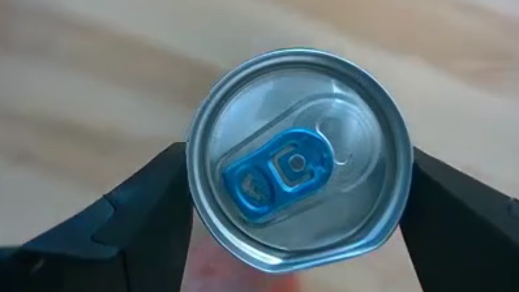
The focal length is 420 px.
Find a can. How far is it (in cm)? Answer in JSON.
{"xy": [299, 151], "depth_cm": 9.6}
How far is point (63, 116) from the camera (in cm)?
24.4
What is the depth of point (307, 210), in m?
0.097
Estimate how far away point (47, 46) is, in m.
0.242
